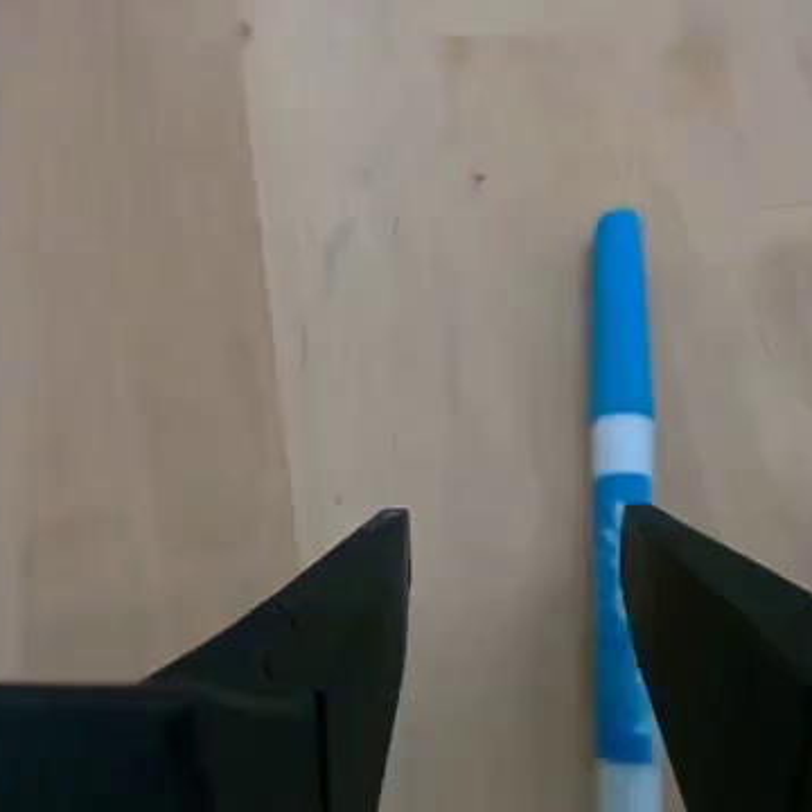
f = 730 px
Question: Distance from the jaw tips to the blue marker near (623, 407) along the approach axis, in millimeters?
Answer: Approx. 29 mm.

Question: Tell me if the tool tip is pointed at the blue marker near (623, 407) with no more than 11 mm of miss. Reply YES or NO.
Answer: NO.

